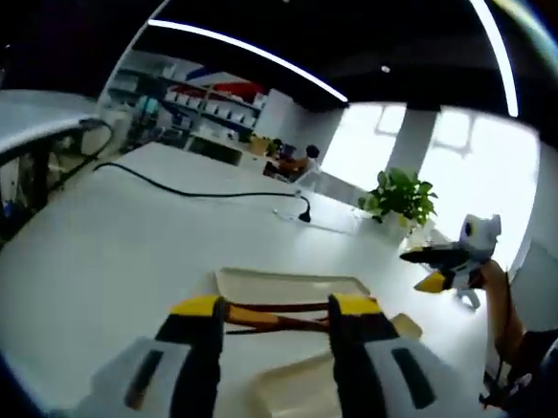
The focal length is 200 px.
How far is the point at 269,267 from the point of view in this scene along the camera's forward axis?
0.875ft

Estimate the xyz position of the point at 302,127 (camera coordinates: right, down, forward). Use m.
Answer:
(0.641, -2.179, 5.031)

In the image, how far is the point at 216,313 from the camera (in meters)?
0.082

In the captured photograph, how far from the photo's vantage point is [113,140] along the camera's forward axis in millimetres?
2214

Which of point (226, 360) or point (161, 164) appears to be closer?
point (226, 360)

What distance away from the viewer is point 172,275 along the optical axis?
173mm

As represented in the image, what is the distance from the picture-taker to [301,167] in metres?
2.879

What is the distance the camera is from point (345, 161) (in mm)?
3561

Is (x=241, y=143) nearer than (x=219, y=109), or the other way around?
(x=241, y=143)

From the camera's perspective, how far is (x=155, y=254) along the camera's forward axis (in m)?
0.186

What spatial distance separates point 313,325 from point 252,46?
12.224 ft

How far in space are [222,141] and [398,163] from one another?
258.3 cm

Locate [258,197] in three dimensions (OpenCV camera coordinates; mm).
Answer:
(-60, -34, 593)

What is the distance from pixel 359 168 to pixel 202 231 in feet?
11.159

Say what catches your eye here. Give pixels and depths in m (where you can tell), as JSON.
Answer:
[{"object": "potted plant", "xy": [401, 197], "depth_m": 0.860}, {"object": "black cable", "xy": [196, 194]}]

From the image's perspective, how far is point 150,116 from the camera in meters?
3.091

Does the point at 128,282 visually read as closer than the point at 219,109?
Yes

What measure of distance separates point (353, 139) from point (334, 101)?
1426 mm
